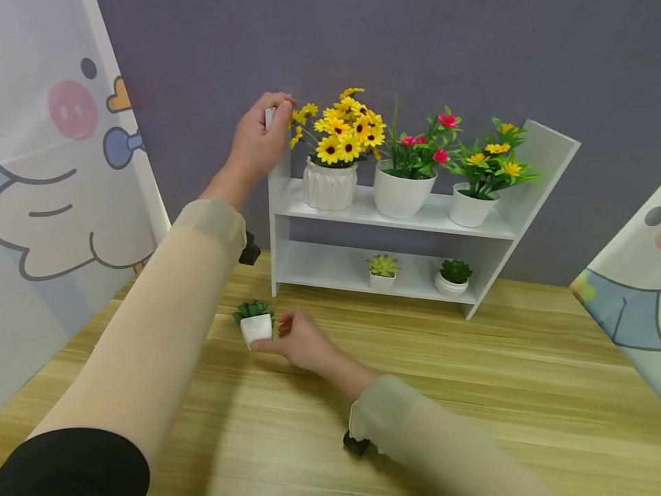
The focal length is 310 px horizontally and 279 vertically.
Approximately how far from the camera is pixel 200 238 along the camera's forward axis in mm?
327

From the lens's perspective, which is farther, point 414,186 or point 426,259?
point 426,259

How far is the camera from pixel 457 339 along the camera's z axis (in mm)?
589

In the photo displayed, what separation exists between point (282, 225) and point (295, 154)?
18.2cm

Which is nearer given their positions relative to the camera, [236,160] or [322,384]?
[236,160]

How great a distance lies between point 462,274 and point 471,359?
166 mm

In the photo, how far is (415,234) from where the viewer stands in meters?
0.707

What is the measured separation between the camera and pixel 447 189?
0.522 metres

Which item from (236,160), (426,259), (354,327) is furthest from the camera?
(426,259)

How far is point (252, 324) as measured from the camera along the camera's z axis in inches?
20.62

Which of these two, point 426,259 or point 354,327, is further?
point 426,259

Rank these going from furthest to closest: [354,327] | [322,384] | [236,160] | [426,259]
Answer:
[426,259]
[354,327]
[322,384]
[236,160]

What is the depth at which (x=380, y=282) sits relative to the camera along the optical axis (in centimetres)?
59.5

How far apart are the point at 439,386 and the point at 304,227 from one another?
42.9 centimetres

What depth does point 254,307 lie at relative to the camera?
538mm

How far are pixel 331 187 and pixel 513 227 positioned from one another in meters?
0.314

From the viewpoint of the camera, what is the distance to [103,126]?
1.636 feet

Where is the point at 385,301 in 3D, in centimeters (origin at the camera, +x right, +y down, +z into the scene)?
(11.5, 12.4, 64.8)

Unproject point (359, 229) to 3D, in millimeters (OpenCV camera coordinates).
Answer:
(65, -47, 697)

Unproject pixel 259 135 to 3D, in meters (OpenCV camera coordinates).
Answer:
(-0.094, -0.164, 0.408)

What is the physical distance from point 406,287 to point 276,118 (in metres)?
0.414

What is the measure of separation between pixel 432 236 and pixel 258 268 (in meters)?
0.408

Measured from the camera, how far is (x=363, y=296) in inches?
25.45
